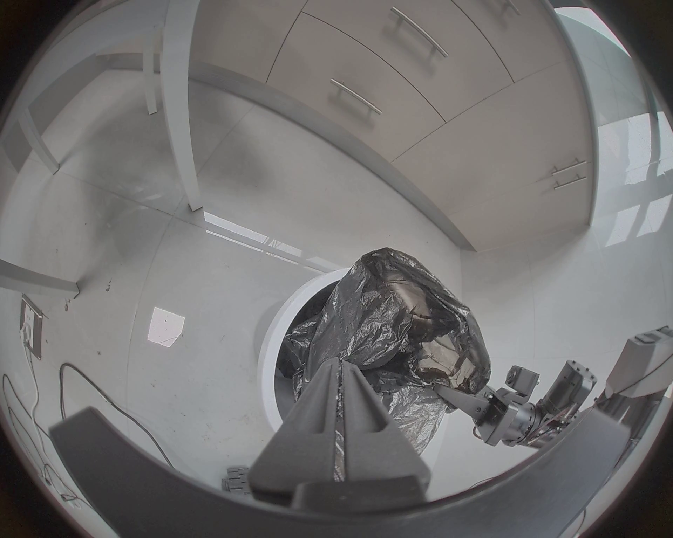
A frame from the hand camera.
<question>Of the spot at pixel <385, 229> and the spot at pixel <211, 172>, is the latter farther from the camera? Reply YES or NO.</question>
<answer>NO</answer>
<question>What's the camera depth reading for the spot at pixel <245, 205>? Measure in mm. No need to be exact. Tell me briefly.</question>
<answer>About 385 mm.</answer>
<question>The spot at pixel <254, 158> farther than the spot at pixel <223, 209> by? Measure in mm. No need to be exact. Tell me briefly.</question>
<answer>Close to 55 mm.</answer>
